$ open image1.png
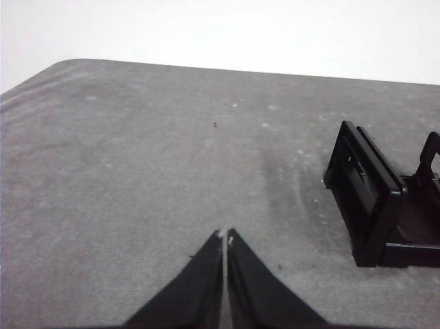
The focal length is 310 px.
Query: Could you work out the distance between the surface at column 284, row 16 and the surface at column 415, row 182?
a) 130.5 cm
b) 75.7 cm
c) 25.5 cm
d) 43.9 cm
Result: d) 43.9 cm
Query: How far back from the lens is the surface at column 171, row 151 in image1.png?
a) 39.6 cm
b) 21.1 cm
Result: a) 39.6 cm
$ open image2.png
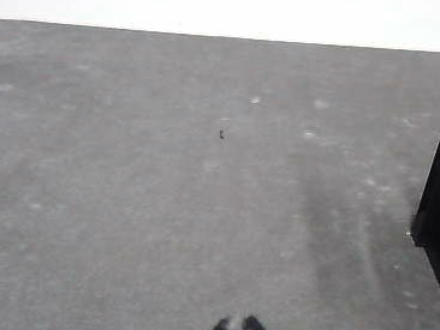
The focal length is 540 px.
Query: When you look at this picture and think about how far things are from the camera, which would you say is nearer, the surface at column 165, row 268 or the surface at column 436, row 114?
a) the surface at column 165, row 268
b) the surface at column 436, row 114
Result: a) the surface at column 165, row 268
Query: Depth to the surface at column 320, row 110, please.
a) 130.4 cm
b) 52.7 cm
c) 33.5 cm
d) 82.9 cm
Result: b) 52.7 cm
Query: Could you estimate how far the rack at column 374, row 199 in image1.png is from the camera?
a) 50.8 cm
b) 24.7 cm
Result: b) 24.7 cm
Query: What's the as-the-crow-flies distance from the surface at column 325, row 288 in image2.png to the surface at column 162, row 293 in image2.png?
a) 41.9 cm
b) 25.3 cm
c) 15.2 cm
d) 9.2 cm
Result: d) 9.2 cm
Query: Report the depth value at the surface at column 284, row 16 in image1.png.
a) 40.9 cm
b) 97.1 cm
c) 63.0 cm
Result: c) 63.0 cm
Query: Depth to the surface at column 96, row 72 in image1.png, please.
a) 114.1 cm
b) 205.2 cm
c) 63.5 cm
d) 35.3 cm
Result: c) 63.5 cm
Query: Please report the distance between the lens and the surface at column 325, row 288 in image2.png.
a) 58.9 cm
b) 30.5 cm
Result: b) 30.5 cm
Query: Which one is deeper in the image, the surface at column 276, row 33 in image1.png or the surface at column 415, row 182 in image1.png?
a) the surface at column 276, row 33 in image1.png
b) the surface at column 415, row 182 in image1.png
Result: a) the surface at column 276, row 33 in image1.png
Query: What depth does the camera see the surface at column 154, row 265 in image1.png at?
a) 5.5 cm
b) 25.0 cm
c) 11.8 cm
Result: b) 25.0 cm
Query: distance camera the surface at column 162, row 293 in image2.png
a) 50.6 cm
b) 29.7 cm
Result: b) 29.7 cm
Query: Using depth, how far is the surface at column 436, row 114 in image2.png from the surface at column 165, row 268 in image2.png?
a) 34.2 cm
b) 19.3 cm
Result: a) 34.2 cm
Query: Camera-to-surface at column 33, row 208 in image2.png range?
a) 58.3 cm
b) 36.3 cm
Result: b) 36.3 cm
